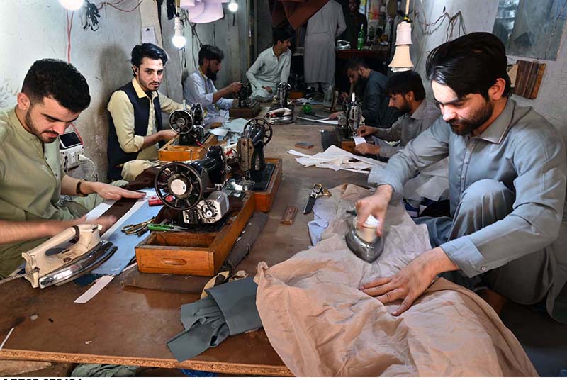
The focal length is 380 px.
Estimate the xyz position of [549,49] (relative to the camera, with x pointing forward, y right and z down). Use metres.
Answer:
(2.04, 1.44, -0.76)

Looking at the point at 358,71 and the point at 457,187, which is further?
the point at 358,71

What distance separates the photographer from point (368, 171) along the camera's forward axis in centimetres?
262

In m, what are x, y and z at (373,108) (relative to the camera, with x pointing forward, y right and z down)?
(4.68, 1.12, -1.02)

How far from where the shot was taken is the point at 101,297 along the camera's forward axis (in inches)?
51.6

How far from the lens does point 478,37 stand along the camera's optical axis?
163 cm

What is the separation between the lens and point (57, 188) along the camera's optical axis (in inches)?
83.0

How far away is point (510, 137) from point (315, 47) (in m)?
6.31

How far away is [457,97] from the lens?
1640 millimetres

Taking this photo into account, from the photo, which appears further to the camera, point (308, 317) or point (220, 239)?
point (220, 239)

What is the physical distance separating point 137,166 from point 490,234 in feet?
8.54

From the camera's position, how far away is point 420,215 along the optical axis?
250cm

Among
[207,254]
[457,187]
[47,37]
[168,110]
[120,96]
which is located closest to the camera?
[207,254]

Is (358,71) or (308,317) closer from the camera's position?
(308,317)

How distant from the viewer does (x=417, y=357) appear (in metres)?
0.96

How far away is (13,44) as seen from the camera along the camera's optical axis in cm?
236

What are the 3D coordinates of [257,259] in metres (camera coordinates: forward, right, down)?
(1.56, -0.11, 0.29)

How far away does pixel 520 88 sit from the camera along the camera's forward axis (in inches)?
91.5

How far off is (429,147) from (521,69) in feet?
2.65

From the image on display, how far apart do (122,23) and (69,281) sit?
123 inches

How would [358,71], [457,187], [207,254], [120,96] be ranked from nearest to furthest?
1. [207,254]
2. [457,187]
3. [120,96]
4. [358,71]

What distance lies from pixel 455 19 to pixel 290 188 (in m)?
3.01

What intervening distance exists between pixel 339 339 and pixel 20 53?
8.64 feet
